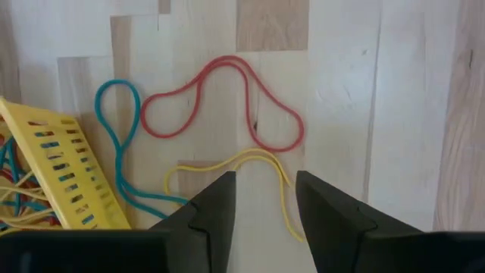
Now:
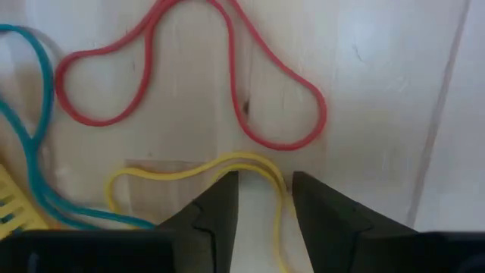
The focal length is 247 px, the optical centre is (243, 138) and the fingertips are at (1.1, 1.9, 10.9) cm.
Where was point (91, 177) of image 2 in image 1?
[155, 171]
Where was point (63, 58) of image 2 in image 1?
[147, 98]
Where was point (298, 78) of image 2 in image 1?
[286, 109]
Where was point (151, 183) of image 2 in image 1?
[193, 173]
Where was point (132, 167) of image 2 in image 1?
[182, 165]
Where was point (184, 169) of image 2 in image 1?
[215, 164]
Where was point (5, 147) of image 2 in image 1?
[103, 152]
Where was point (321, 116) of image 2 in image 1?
[301, 131]
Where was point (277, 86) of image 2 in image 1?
[274, 114]
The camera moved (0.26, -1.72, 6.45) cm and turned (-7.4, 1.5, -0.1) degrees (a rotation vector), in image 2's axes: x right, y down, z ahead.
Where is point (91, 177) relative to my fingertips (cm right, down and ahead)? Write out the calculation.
Same point in image 1: (155, 171)
Lens distortion: small
Without the rotation = (155, 171) rotated by (7.4, -1.5, 0.1) degrees = (148, 139)
Parallax in x = 148 − 91 = 57 px
Pixels from centre = 148 − 243 = -95 px
Depth = (focal length × move right − pixels from centre × move ahead) / parallax = (247 × 0.26 − (-95) × 6.45) / 57 = (64.22 − (-612.75)) / 57 = 676.97 / 57 = 11.9 cm
Right of the camera = (x − centre x) × depth / focal length = (91 − 243) × 11.9 / 247 = -7.3 cm
Down from the camera = (y − centre y) × depth / focal length = (177 − 138) × 11.9 / 247 = 1.9 cm
From the fingertips = (right, down, depth) − fingertips = (-7.3, 1.9, 11.9) − (1.1, 1.9, 10.9) = (-8.4, 0.0, 1.0) cm
Would closing now pinch that exact spot? no
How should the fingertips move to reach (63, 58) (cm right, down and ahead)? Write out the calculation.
Same point in image 1: (147, 98)
Lens distortion: small
Without the rotation = (147, 98) rotated by (7.4, -1.5, 0.1) degrees = (137, 64)
Parallax in x = 137 − 63 = 74 px
Pixels from centre = 137 − 243 = -106 px
Depth = (focal length × move right − pixels from centre × move ahead) / parallax = (247 × 0.26 − (-106) × 6.45) / 74 = (64.22 − (-683.7)) / 74 = 747.92 / 74 = 10.1 cm
Right of the camera = (x − centre x) × depth / focal length = (63 − 243) × 10.1 / 247 = -7.4 cm
Down from the camera = (y − centre y) × depth / focal length = (58 − 138) × 10.1 / 247 = -3.3 cm
From the fingertips = (right, down, depth) − fingertips = (-7.4, -3.3, 10.1) − (1.1, 1.9, 10.9) = (-8.5, -5.2, -0.8) cm
Would closing now pinch that exact spot? no
